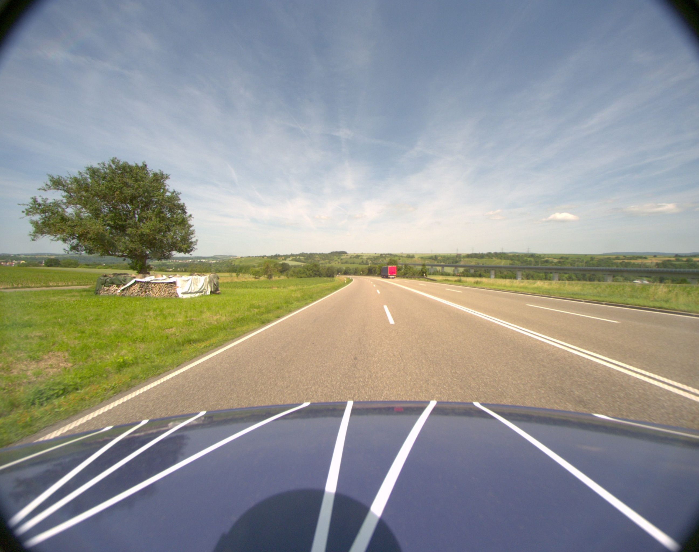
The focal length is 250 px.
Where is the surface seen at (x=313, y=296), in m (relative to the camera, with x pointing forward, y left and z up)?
(19.06, 2.92, -1.39)

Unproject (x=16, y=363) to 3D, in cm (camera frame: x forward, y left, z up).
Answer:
(511, 697, -177)

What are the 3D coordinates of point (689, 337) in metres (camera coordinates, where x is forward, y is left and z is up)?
(5.94, -8.19, -1.42)

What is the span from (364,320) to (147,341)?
6.51m

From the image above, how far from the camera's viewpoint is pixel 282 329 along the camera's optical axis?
25.3ft

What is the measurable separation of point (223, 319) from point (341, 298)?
827 cm

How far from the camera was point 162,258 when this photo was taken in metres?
23.8

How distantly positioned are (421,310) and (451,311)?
4.10ft

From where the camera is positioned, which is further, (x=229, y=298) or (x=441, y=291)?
(x=441, y=291)

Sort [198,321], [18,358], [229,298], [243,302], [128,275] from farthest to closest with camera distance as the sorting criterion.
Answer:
[128,275] → [229,298] → [243,302] → [198,321] → [18,358]

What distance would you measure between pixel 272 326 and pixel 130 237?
71.1 feet

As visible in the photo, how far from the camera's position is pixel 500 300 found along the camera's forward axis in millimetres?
14249

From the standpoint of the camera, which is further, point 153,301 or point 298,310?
point 153,301

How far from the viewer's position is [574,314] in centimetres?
940

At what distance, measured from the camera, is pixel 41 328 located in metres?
8.17

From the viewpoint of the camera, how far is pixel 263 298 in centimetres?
1765

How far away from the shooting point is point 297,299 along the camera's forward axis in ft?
58.0

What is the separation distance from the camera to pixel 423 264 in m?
59.5

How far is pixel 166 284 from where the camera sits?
17.0 meters

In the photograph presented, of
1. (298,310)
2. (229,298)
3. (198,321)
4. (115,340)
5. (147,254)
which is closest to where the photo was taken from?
(115,340)

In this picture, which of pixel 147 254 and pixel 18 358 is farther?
pixel 147 254

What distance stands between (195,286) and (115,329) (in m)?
11.1

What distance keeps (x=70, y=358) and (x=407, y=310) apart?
10.2 m
